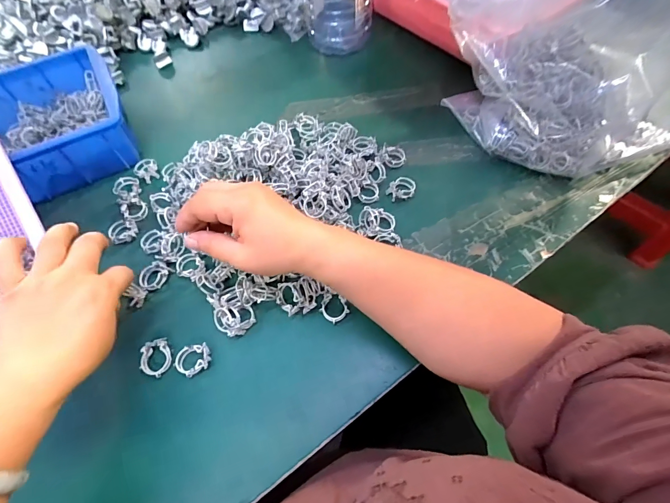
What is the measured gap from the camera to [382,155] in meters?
0.424

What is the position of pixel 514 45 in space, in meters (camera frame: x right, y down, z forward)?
(0.207, -0.237, 0.407)

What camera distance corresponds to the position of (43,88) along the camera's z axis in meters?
0.468

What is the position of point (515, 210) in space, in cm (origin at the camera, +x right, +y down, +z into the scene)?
(19.8, -4.5, 38.6)

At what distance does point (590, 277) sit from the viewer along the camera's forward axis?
42.48 inches

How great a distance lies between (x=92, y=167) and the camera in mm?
421

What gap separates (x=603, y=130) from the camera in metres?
0.391

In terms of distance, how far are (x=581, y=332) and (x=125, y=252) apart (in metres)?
0.428

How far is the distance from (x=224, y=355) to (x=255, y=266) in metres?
0.109

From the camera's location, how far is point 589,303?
3.627 ft

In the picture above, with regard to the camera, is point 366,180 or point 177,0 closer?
point 366,180

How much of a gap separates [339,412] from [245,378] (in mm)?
88

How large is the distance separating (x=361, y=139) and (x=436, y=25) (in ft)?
0.722

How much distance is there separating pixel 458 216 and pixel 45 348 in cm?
37.1

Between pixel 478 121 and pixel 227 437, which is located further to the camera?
pixel 478 121

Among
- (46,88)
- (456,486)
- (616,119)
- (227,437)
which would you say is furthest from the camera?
(46,88)

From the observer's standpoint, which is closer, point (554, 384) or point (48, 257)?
point (554, 384)

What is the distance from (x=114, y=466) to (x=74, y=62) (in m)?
0.486

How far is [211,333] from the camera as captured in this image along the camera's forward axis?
13.25 inches

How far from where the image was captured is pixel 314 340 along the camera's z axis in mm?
330

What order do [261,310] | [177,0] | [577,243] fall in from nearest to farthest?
[261,310], [177,0], [577,243]

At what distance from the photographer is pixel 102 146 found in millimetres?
401

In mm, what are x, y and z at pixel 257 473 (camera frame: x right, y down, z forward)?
(-61, 174, 277)
